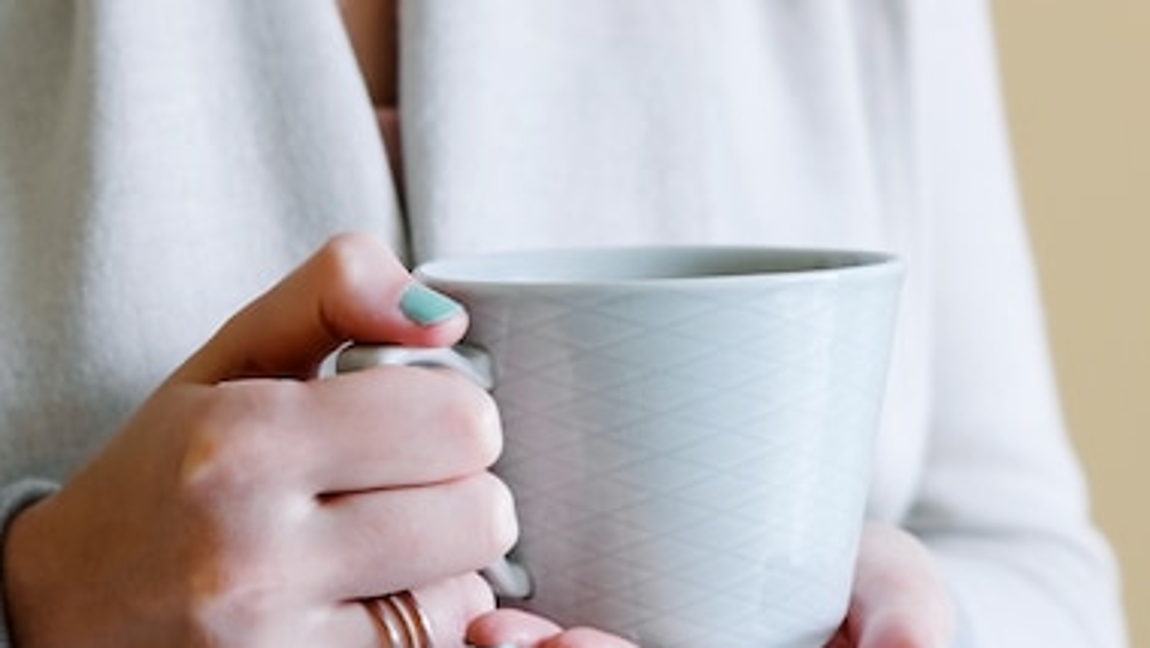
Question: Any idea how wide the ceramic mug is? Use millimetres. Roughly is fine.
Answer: 98

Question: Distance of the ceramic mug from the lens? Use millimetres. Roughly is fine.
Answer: 630

